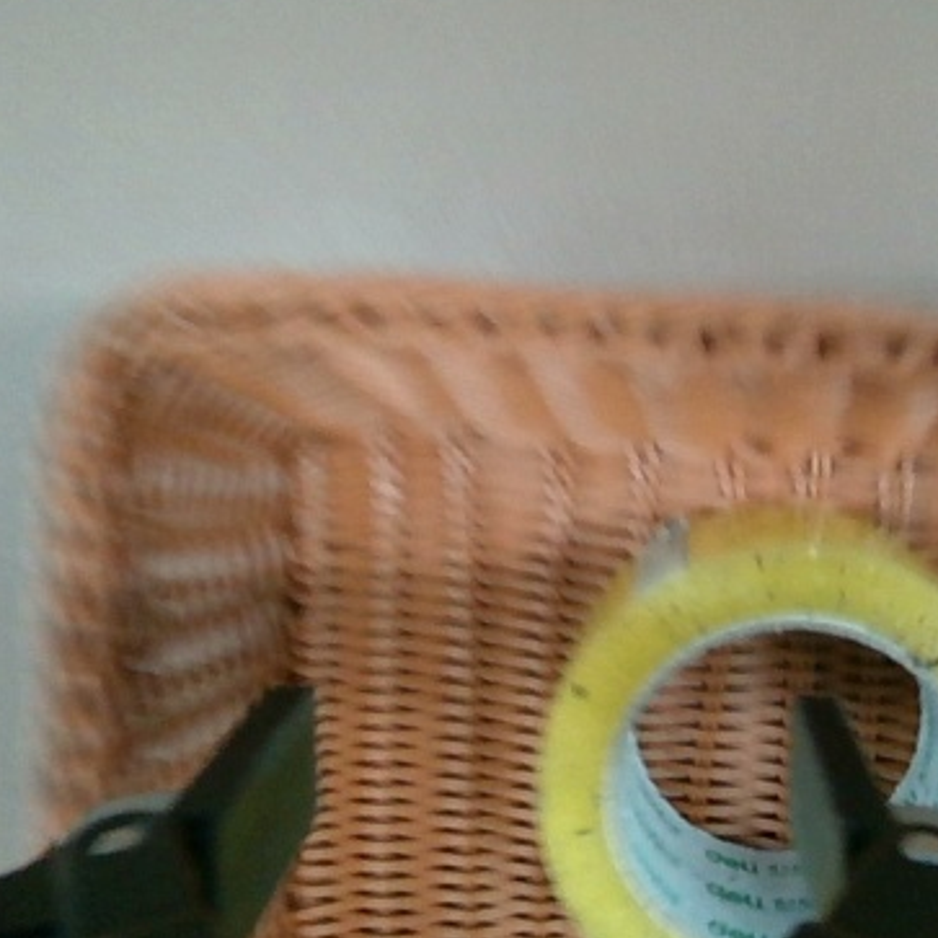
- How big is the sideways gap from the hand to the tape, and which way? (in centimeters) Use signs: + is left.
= -2.8
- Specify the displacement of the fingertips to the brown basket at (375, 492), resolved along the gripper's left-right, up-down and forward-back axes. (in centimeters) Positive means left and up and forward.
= 5.5, 2.4, 11.1
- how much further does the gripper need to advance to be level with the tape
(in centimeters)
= 5.8
